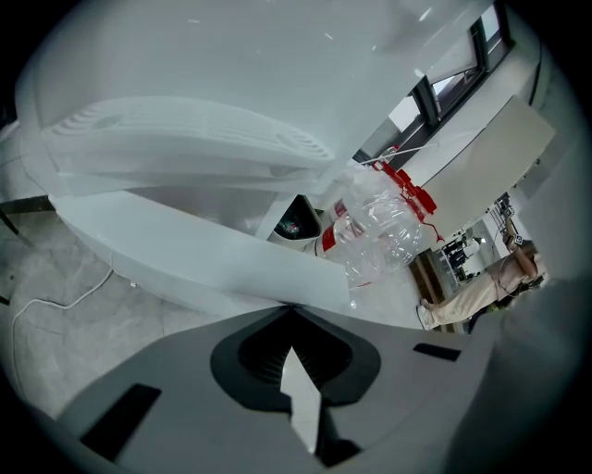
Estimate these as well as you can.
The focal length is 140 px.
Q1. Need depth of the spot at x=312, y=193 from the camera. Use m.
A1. I'd say 0.172 m.

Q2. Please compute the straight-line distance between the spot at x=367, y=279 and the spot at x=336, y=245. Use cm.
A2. Around 14.1 cm.

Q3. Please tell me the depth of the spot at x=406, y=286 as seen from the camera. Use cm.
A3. 108.7 cm or so.

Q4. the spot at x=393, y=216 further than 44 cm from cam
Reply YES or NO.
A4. NO

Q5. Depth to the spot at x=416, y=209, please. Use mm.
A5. The depth is 283 mm.

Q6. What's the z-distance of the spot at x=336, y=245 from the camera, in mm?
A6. It's roughly 408 mm from the lens.

